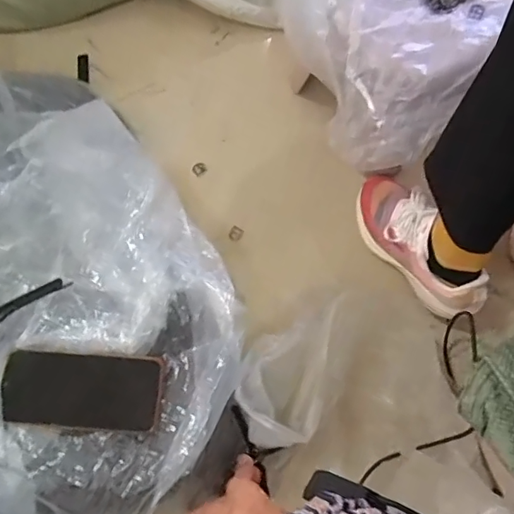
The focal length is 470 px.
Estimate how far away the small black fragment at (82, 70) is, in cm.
79.4
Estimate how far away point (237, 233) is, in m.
0.721
